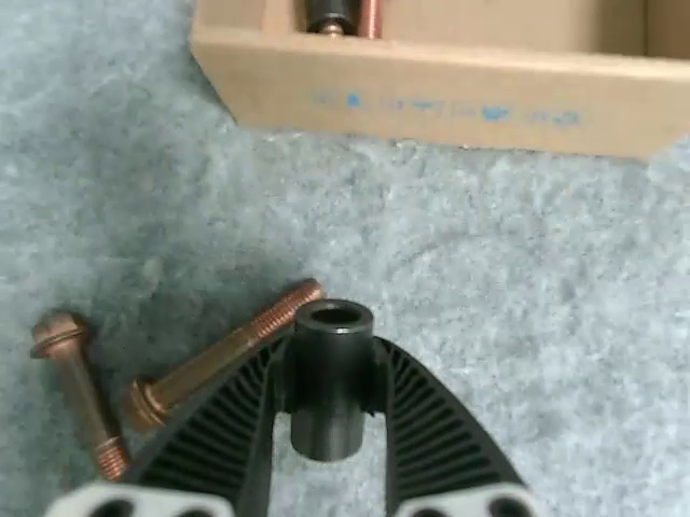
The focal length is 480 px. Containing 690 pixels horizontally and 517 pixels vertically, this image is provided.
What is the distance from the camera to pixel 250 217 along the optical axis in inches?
6.92

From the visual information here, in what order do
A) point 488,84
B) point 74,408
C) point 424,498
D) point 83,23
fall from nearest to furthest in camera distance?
1. point 424,498
2. point 488,84
3. point 74,408
4. point 83,23

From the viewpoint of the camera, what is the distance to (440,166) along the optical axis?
0.18 m

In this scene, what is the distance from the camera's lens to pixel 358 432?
0.12 m

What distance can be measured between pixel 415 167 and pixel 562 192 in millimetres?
52

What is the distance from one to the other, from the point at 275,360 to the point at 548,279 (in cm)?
10.1

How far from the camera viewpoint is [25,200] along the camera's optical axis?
0.18 metres

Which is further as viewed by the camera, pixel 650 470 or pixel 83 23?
pixel 83 23

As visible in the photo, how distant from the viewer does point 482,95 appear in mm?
143

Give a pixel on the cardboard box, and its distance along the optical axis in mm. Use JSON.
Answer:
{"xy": [431, 93], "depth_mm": 145}

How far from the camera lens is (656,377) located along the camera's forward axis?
0.516 feet

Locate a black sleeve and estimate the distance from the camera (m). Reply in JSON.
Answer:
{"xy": [331, 372], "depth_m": 0.114}

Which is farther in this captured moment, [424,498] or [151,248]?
[151,248]

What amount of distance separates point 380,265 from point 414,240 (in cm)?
1.5

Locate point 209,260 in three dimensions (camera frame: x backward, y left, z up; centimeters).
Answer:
(-17.3, 5.3, 0.0)

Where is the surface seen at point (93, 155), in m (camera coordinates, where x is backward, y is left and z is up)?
(-0.184, 0.100, 0.039)

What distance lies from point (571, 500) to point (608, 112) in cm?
11.9

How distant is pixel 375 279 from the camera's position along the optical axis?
0.17m

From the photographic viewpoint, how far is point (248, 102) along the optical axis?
165 mm
